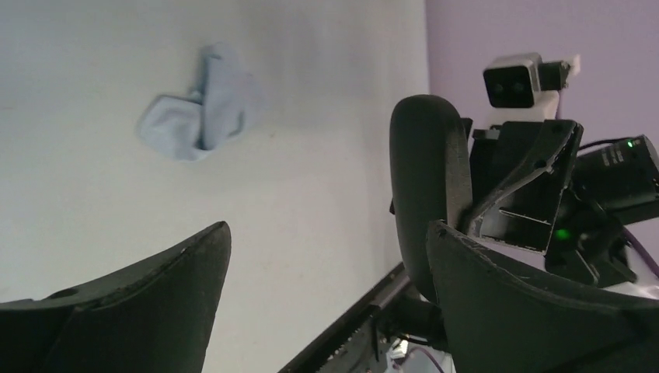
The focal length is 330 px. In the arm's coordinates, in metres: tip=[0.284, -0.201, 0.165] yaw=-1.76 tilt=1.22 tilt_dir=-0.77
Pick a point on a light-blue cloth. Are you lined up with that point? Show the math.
Light-blue cloth: pixel (186, 127)
Going straight down, the gripper lands at: (145, 216)
Error right in the image ≈ 0.029 m
Error up in the image ≈ 0.068 m
Image right, in the arm's axes = (cos(yaw), sin(yaw)) = (cos(-1.76), sin(-1.76)) = (-0.188, -0.982)
Image up, in the arm's axes = (-sin(yaw), cos(yaw)) = (0.982, -0.188)
Move = error right × image right + error up × image up = 0.029 × (-0.188, -0.982) + 0.068 × (0.982, -0.188) = (0.061, -0.041) m
Goal = tip + move = (0.284, -0.201) + (0.061, -0.041) = (0.345, -0.242) m
Length of the move = √(0.061² + (-0.041)²) = 0.073 m
Lined up (within 0.02 m)? 0.073 ≥ 0.02, so no
